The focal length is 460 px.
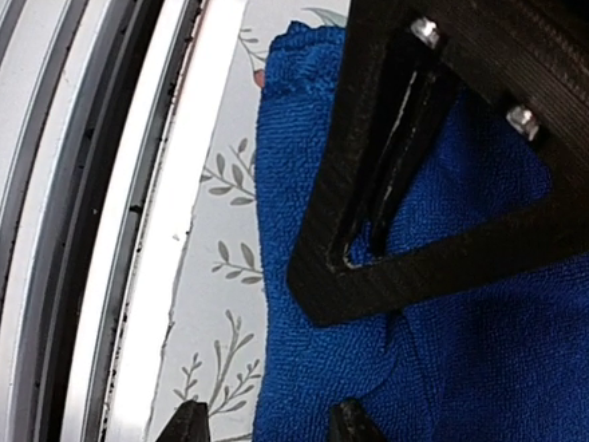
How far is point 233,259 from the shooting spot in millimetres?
131

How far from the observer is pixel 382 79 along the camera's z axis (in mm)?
76

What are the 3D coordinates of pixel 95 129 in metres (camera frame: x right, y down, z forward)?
(-0.071, -0.032, 0.151)

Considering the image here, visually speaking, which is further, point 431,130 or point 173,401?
point 173,401

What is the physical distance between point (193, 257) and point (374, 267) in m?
0.063

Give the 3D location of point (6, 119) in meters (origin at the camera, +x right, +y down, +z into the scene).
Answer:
(-0.101, -0.034, 0.135)

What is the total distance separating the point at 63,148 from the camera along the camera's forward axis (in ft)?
0.445

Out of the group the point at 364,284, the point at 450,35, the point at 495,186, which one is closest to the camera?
the point at 450,35

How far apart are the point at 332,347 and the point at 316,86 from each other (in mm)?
62

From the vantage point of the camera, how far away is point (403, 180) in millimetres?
105

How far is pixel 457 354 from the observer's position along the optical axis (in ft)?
0.371

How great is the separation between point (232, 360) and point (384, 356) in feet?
0.150

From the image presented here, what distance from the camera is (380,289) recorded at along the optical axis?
87 millimetres

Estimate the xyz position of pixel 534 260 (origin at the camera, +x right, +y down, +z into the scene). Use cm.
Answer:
(3.6, 0.6, 6.2)

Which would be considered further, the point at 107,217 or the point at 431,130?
the point at 107,217

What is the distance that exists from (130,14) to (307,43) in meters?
0.082

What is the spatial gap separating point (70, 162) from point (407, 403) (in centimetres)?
12.7

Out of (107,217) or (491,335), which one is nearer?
(491,335)

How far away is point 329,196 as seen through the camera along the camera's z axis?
9.0cm

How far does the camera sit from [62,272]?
14.4cm

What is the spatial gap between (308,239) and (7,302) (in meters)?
0.107

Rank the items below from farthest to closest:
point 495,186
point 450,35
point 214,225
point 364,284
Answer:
point 214,225, point 495,186, point 364,284, point 450,35

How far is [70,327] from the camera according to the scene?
0.487 feet
